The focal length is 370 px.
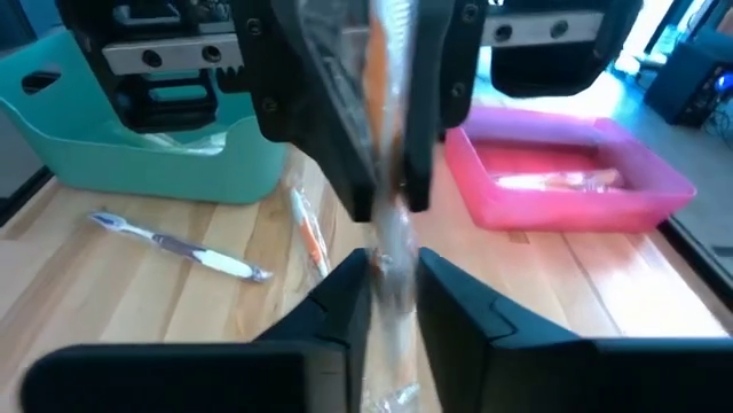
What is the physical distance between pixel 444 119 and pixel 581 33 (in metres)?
0.06

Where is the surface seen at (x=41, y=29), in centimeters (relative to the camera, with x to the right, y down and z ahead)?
(-234.0, -125.6, 267.7)

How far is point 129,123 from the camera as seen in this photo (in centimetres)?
14.0

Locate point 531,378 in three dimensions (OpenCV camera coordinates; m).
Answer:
(0.021, 0.022, 0.047)

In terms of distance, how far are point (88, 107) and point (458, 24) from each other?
0.50 m

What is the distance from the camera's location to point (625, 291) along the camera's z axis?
379 millimetres

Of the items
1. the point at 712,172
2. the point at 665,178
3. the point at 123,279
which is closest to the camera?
the point at 123,279

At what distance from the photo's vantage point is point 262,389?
0.04m

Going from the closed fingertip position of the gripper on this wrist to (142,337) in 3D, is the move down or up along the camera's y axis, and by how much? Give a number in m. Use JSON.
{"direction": "down", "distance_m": 0.087}

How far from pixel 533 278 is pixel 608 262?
102 mm

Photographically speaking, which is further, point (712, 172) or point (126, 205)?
point (712, 172)

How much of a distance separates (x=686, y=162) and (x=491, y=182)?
271.7 centimetres

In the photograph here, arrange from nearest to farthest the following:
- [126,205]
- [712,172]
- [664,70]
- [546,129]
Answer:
[126,205] → [546,129] → [712,172] → [664,70]

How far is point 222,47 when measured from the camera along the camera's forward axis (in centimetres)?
12.4

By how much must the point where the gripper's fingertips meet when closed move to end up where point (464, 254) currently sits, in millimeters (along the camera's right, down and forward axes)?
(95, 36, 286)

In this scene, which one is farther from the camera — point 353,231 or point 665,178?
point 665,178

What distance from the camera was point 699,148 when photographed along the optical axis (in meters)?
2.49

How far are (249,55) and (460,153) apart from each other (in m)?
0.38

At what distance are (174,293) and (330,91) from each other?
0.30 m

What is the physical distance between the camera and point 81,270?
0.33 meters

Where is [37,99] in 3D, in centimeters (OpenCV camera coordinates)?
(-33.8, -10.7, 38.1)

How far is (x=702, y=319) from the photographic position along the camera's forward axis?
1.190 feet

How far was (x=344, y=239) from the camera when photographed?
0.39m

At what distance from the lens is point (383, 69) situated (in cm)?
8.0

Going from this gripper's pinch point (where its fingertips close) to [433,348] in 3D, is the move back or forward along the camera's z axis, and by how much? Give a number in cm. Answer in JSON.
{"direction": "back", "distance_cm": 2.2}

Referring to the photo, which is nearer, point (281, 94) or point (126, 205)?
point (281, 94)

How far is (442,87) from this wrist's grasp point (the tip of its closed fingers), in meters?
0.06
